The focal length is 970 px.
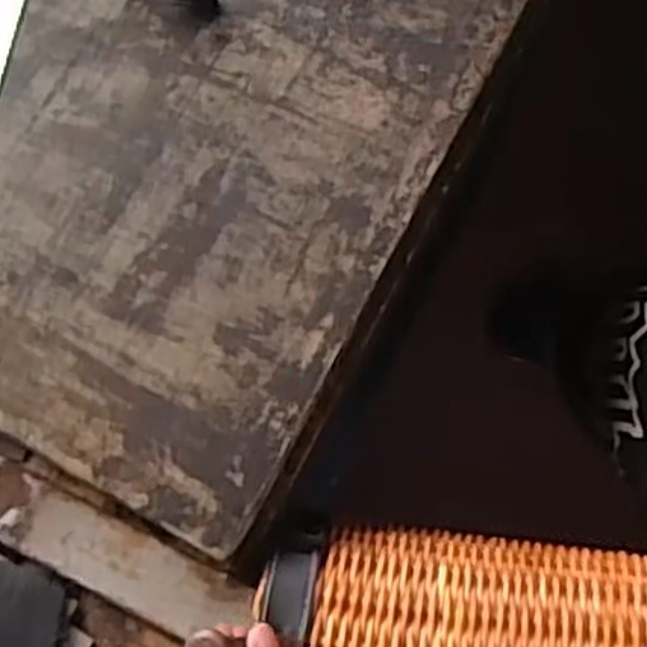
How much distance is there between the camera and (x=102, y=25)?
0.589 meters

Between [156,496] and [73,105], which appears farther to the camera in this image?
[73,105]

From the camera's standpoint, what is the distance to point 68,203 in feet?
1.841

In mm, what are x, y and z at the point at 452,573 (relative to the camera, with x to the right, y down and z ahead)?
(68, 128, 529)

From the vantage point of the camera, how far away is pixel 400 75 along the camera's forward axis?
56.9 cm

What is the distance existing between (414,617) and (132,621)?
0.146 meters

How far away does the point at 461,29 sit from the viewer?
1.882 feet

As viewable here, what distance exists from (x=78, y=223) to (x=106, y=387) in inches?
3.80

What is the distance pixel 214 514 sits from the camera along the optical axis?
51.8 centimetres

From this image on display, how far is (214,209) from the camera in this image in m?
0.554

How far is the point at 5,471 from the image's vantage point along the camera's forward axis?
54.4 cm

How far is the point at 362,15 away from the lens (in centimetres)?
57.9

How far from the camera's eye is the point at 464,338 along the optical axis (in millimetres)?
1296

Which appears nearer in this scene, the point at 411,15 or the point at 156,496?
the point at 156,496

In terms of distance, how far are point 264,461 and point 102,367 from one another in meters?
0.102

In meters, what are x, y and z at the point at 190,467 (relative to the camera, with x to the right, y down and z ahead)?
(-0.069, 0.072, 0.524)

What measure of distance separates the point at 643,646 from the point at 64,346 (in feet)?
1.095

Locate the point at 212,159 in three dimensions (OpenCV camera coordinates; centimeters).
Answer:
(-6.5, -9.7, 56.0)

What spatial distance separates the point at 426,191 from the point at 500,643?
0.782ft

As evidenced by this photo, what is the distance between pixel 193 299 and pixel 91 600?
16.3 cm
